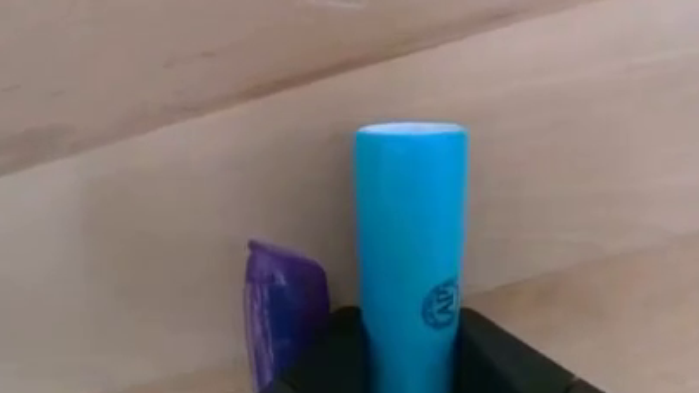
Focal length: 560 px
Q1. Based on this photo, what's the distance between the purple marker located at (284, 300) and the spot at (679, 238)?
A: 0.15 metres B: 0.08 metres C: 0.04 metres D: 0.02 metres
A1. B

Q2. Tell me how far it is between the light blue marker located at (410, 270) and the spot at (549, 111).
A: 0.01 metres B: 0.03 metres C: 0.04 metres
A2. C

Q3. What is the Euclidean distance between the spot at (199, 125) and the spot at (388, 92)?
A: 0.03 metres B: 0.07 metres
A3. A

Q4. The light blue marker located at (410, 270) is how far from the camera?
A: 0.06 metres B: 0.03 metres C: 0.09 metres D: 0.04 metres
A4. C

